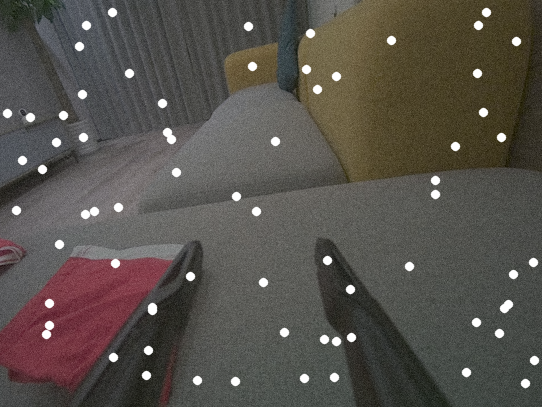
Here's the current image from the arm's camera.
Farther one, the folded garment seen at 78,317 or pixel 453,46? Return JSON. {"value": "pixel 453,46"}
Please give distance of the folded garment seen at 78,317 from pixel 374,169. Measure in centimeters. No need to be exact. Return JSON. {"value_cm": 60}
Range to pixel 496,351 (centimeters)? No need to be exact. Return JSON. {"value_cm": 21}
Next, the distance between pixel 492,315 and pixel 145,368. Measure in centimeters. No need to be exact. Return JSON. {"value_cm": 28}
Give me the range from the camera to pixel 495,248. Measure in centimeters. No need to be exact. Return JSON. {"value_cm": 30}
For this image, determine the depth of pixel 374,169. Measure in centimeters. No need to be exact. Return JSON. {"value_cm": 64}
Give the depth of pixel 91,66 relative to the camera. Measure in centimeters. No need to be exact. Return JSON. {"value_cm": 357}
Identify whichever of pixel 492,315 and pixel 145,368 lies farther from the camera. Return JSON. {"value": "pixel 492,315"}
